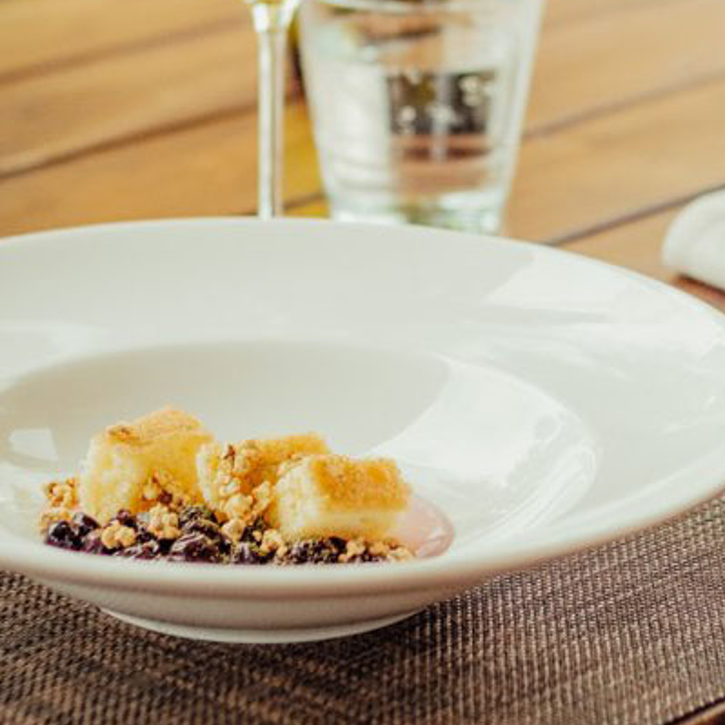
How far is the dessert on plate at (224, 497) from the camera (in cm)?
141.7
